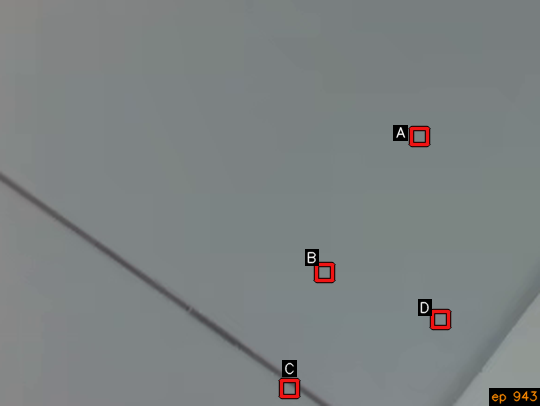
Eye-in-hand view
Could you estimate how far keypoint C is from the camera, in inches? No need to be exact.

33

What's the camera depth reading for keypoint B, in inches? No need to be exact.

33

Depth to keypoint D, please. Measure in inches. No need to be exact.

34

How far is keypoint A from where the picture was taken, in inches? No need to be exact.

33

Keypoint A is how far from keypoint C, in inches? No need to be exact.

8

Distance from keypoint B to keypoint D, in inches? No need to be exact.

4

